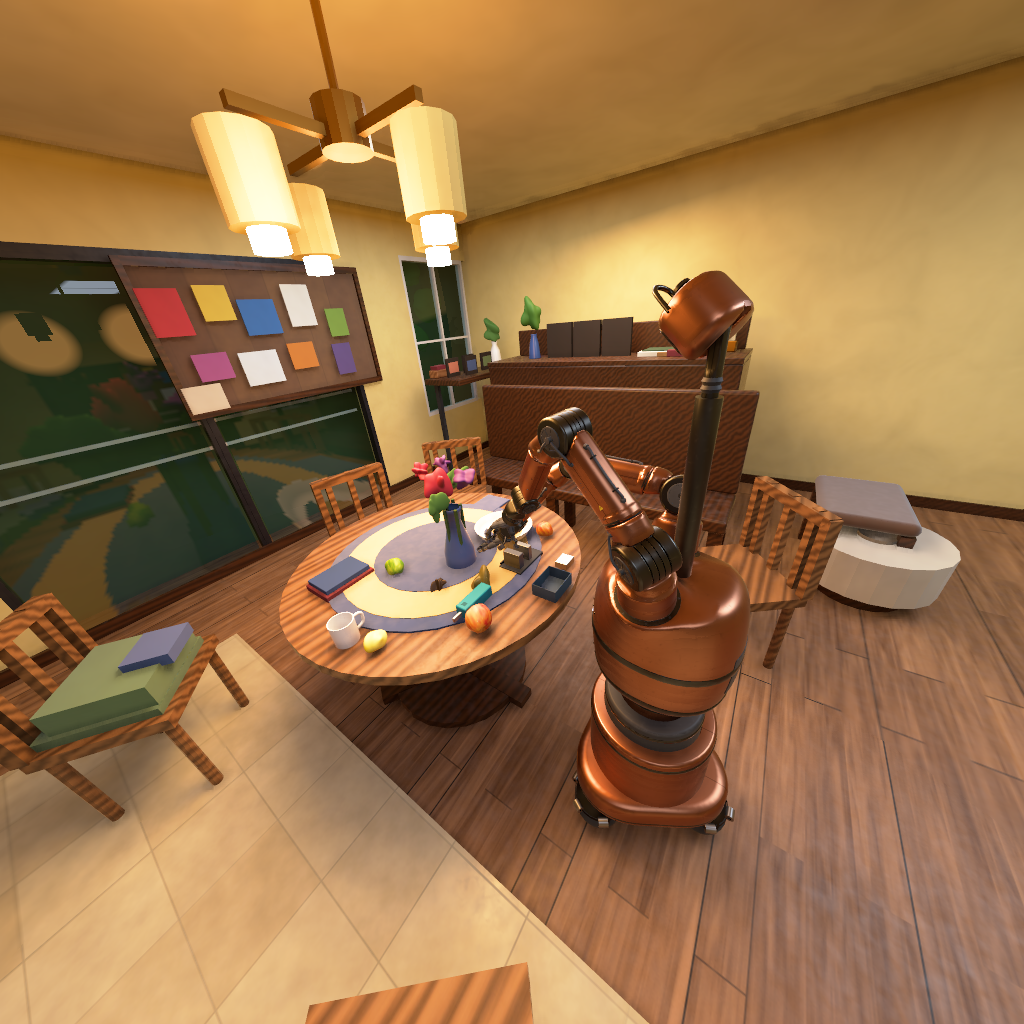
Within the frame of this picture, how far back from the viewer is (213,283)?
2.56 m

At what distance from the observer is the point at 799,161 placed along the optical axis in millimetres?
2582

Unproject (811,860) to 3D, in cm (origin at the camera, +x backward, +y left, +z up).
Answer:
(-119.9, -99.8, -116.1)

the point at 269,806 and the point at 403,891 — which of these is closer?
the point at 403,891

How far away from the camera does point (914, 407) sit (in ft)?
9.13

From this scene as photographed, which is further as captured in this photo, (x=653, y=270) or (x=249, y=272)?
(x=653, y=270)

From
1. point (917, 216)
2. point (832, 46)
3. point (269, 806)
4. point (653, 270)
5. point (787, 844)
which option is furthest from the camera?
point (653, 270)

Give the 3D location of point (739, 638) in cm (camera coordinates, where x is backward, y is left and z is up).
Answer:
(-83.8, -53.0, -29.5)

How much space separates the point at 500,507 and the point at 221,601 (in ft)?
7.64

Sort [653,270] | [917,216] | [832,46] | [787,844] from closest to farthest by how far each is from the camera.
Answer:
[787,844] < [832,46] < [917,216] < [653,270]

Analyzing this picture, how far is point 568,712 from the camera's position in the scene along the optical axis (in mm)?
1715

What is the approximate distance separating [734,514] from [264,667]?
365.7 cm

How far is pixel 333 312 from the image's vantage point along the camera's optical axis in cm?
322.4

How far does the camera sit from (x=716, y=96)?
2084 mm

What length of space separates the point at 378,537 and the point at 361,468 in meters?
0.81

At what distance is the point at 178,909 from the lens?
1.22m

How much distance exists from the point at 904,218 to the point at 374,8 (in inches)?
131.93

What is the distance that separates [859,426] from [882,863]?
3.11 m

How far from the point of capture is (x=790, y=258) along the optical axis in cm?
281.5

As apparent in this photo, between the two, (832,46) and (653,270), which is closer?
(832,46)

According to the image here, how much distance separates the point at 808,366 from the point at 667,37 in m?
2.47

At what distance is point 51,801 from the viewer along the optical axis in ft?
5.09

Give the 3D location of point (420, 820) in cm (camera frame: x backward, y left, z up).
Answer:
(-137.8, 35.0, -118.2)
